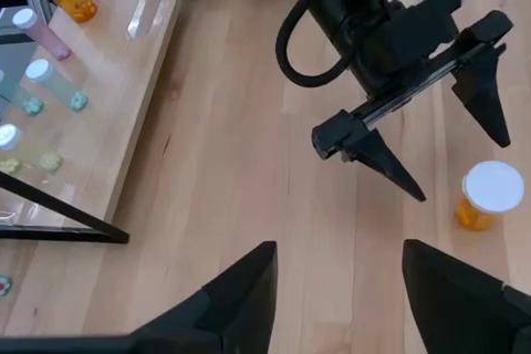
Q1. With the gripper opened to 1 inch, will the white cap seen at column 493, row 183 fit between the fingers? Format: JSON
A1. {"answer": false}

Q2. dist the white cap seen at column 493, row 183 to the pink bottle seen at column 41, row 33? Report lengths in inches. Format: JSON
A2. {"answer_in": 21.5}

